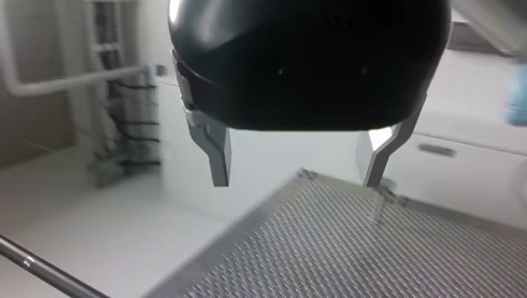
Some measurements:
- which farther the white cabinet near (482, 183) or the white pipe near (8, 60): the white pipe
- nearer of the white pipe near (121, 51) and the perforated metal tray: the perforated metal tray
